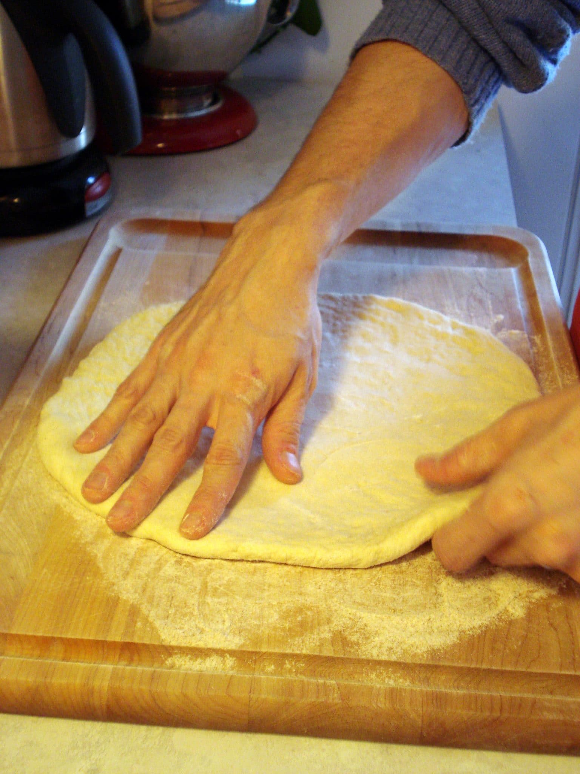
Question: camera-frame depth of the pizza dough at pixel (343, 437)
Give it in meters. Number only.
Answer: 0.592

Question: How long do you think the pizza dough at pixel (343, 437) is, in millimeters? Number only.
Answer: 260

